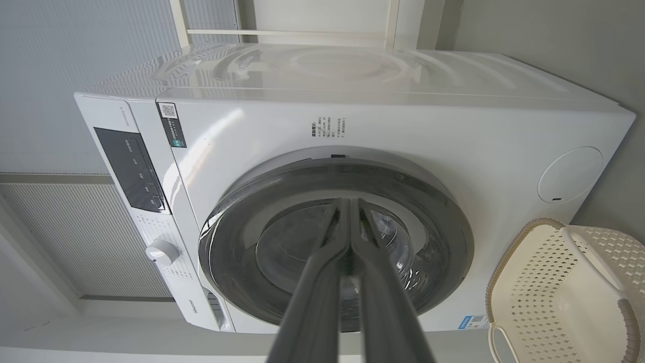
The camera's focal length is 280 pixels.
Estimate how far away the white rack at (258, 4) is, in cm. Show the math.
True size ~ 81.6 cm
Endpoints: (170, 4), (398, 4)
Size in pixels = 398 - 170 = 228 px
Depth = focal length * true size / size in pixels = 280 * 81.6 / 228 = 100.2 cm
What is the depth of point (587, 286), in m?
0.474
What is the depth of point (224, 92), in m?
0.370
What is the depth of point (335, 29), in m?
1.111
